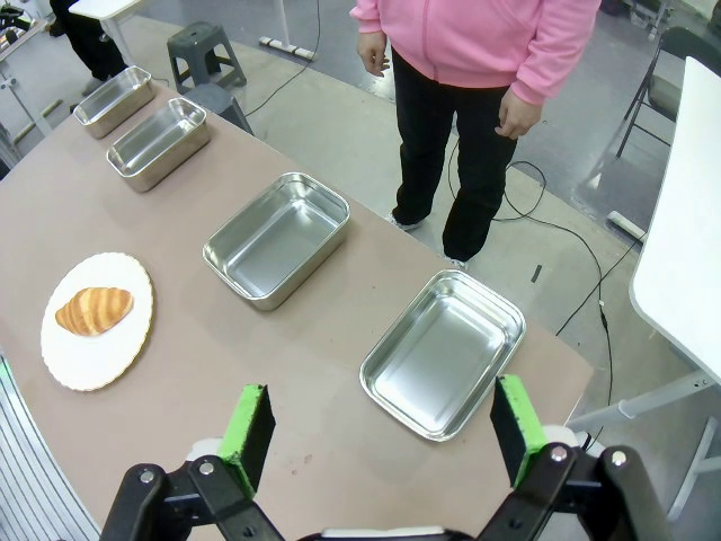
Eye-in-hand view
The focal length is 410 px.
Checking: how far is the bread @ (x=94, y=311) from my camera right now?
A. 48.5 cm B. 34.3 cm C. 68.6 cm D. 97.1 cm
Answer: A.
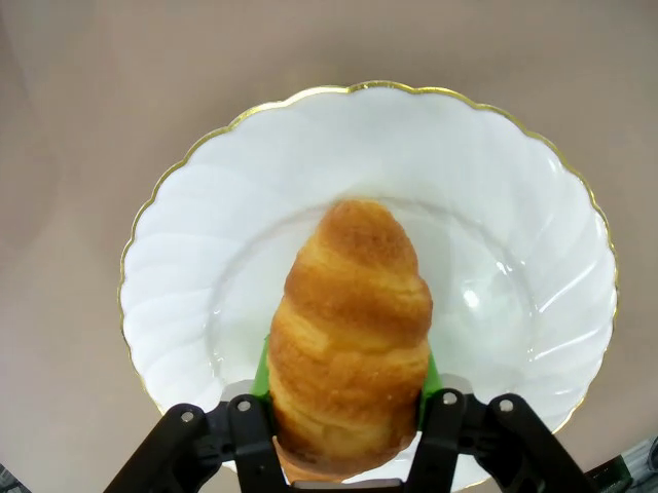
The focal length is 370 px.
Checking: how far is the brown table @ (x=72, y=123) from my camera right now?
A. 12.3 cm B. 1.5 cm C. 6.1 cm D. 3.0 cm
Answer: A.
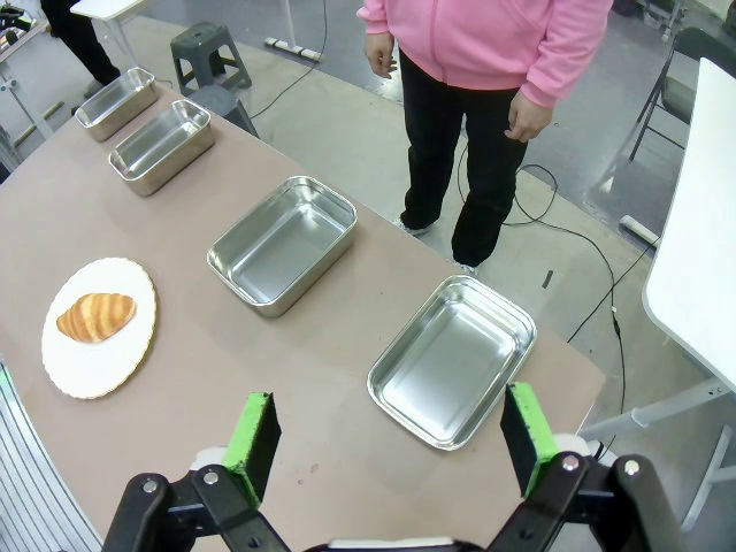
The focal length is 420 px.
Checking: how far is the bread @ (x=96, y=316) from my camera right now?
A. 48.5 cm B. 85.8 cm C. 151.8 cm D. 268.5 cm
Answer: A.
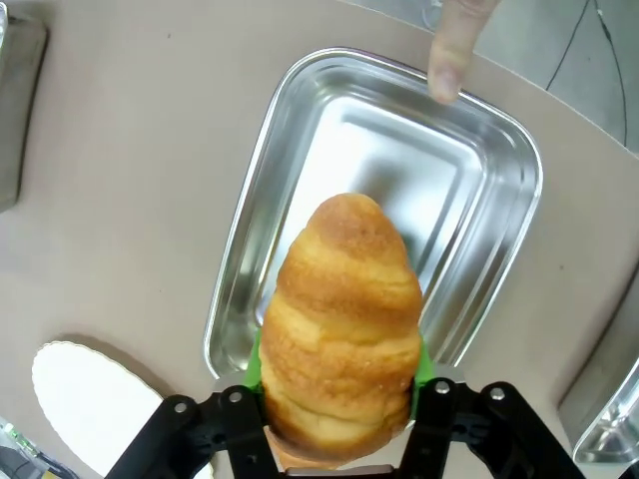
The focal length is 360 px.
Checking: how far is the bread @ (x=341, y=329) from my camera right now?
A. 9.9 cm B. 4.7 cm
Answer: A.
